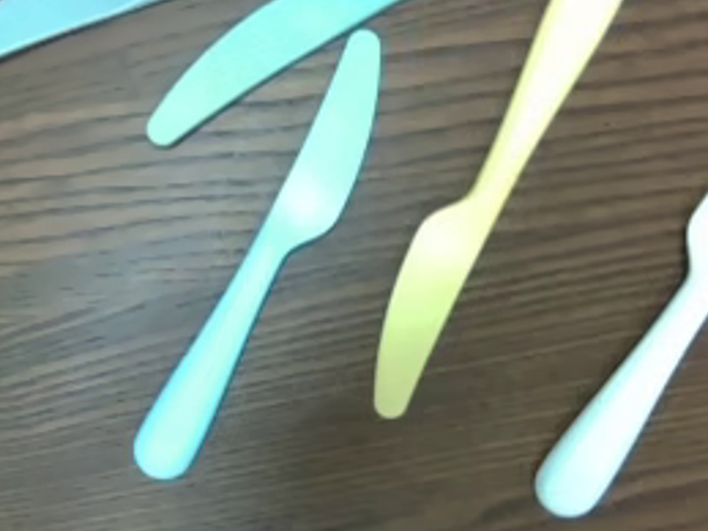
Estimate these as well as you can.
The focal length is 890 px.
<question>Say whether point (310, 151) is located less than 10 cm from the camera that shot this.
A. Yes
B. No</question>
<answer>B</answer>
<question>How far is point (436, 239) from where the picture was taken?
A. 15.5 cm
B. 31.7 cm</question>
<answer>B</answer>
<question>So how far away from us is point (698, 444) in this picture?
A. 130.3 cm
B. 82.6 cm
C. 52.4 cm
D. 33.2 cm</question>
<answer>D</answer>
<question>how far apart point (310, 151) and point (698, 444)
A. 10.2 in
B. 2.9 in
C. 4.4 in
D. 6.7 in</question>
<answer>D</answer>
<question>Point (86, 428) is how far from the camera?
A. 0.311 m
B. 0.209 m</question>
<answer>A</answer>
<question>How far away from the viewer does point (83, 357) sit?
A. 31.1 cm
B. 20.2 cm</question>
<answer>A</answer>
